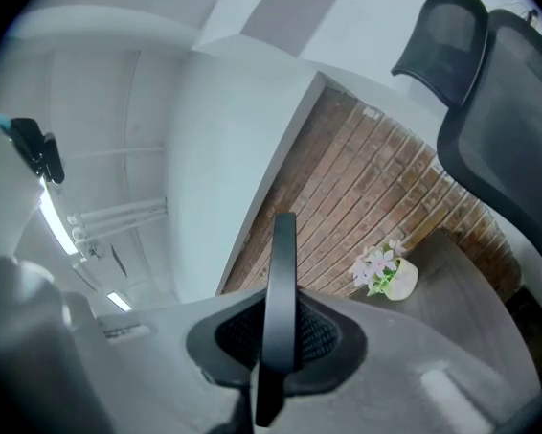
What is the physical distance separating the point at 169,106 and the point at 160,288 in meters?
4.083

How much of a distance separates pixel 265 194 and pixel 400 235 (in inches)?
25.25

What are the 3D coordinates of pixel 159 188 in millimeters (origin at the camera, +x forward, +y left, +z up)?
(1805, 1618, 402)

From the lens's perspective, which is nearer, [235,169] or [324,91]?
[324,91]

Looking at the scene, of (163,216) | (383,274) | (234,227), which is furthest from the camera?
(163,216)

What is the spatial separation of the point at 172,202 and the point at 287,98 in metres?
1.705

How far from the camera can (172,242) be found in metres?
2.066

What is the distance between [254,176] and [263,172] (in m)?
0.061

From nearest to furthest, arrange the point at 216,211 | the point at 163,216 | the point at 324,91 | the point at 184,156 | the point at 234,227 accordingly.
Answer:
the point at 324,91
the point at 234,227
the point at 216,211
the point at 184,156
the point at 163,216

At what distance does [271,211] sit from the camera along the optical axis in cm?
82.1

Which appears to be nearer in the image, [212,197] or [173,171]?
[212,197]

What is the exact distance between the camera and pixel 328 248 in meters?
0.648

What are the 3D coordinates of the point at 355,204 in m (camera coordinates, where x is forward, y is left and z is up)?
(0.528, -0.344, 0.050)

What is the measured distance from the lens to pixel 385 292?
34.0 cm

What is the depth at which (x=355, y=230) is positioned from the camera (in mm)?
549

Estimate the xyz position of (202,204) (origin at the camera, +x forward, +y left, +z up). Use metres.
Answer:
(1.053, 0.523, 0.092)

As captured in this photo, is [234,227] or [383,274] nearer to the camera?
[383,274]

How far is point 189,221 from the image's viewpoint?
1.327 meters

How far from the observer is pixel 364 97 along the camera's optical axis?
1.172ft

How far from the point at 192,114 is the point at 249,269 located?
1.296 metres

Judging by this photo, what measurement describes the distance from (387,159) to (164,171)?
222.7 cm

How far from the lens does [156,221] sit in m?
1.956

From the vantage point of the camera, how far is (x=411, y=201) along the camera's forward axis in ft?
1.267
